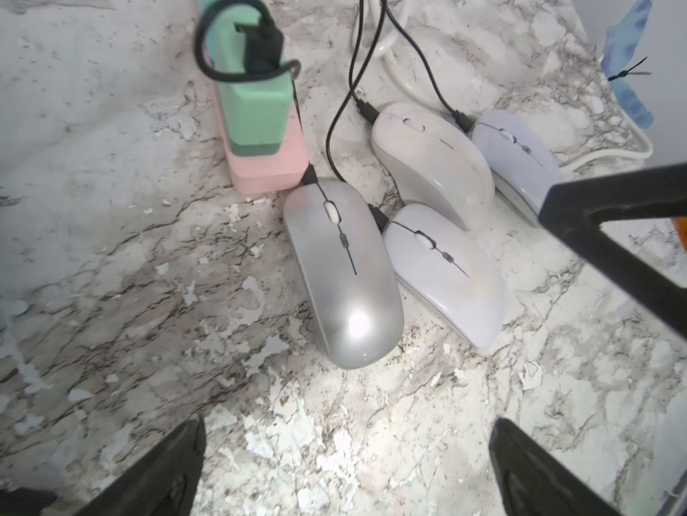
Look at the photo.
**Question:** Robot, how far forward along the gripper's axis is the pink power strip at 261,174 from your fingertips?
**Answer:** approximately 10.2cm

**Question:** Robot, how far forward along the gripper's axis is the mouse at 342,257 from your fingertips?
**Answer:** approximately 9.0cm

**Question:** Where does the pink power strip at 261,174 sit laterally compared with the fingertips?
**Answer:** 4.4cm left

